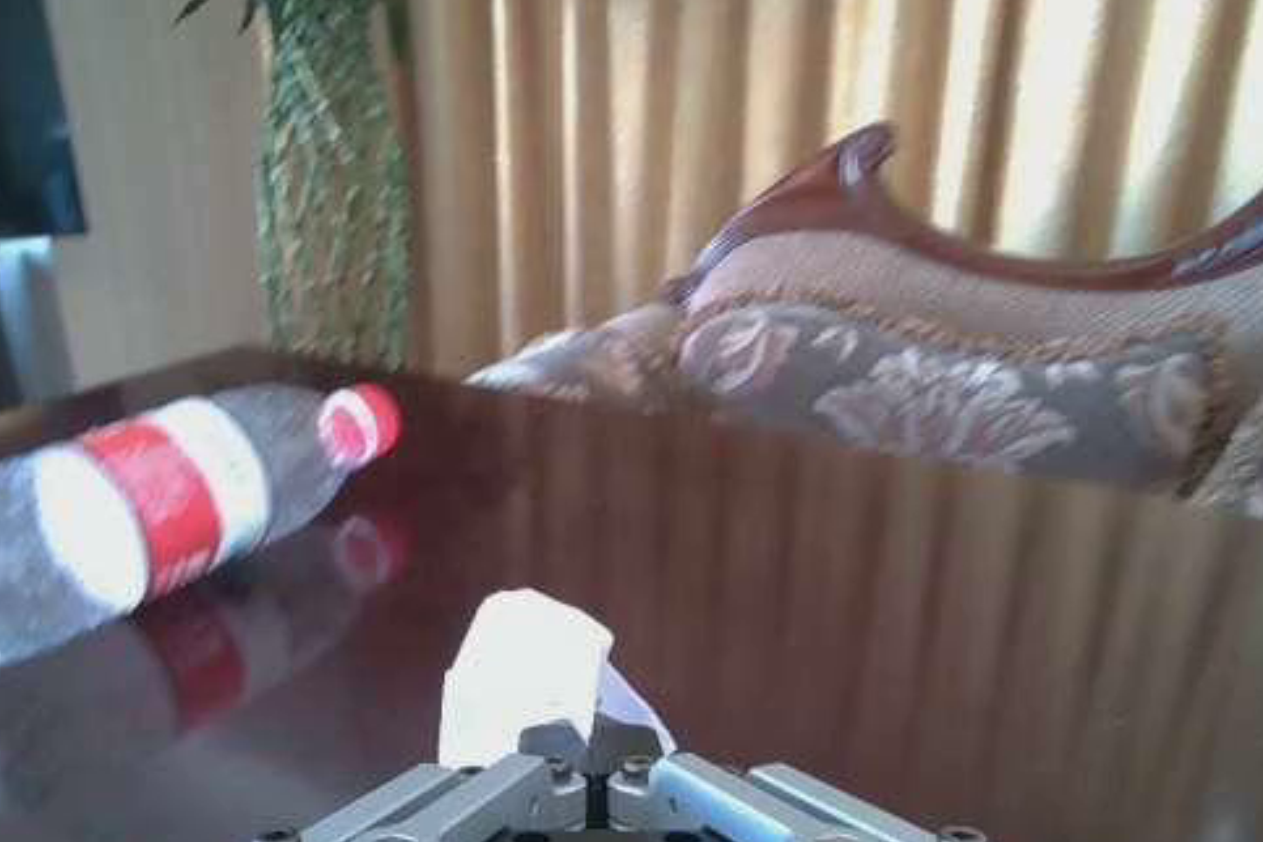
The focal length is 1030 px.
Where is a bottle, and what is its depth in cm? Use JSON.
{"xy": [16, 553], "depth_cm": 31.5}
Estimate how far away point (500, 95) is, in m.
2.446
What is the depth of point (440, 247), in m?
2.701
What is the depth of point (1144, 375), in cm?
124.6
